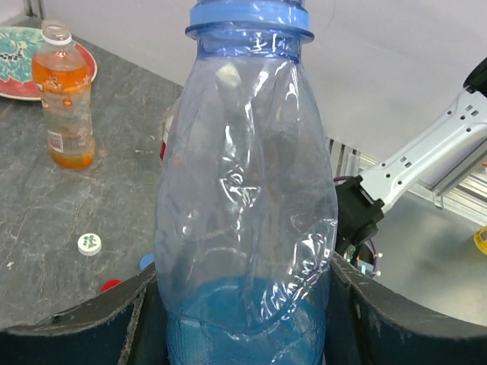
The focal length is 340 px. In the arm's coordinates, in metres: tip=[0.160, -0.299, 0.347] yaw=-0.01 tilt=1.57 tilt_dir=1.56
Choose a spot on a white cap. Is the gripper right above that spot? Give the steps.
White cap: pixel (88, 242)
Where the gripper would land: (250, 253)
Offset right in the picture ≈ -0.142 m
Offset up in the picture ≈ 0.184 m
Picture right, in the arm's axes = (cos(yaw), sin(yaw)) = (cos(-0.01), sin(-0.01)) = (1.000, -0.010)
Picture up, in the arm's axes = (-sin(yaw), cos(yaw)) = (0.010, 1.000)
Move = offset right * picture right + offset up * picture up = -0.142 * (1.000, -0.010) + 0.184 * (0.010, 1.000) = (-0.140, 0.185) m
Goal = tip + move = (0.160, -0.299) + (-0.140, 0.185) = (0.020, -0.114) m
Distance to move = sqrt((-0.140)^2 + 0.185^2) = 0.232 m
Lined up (within 0.02 m)? 0.232 >= 0.02, so no
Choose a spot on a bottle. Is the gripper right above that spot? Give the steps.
Bottle: pixel (59, 69)
Where the gripper would land: (250, 253)
Offset right in the picture ≈ -0.200 m
Offset up in the picture ≈ 0.309 m
Picture right, in the arm's axes = (cos(yaw), sin(yaw)) = (cos(-0.01), sin(-0.01)) = (1.000, -0.010)
Picture up, in the arm's axes = (-sin(yaw), cos(yaw)) = (0.010, 1.000)
Move = offset right * picture right + offset up * picture up = -0.200 * (1.000, -0.010) + 0.309 * (0.010, 1.000) = (-0.197, 0.311) m
Goal = tip + move = (0.160, -0.299) + (-0.197, 0.311) = (-0.037, 0.012) m
Distance to move = sqrt((-0.197)^2 + 0.311^2) = 0.368 m
Lined up (within 0.02 m)? 0.368 >= 0.02, so no
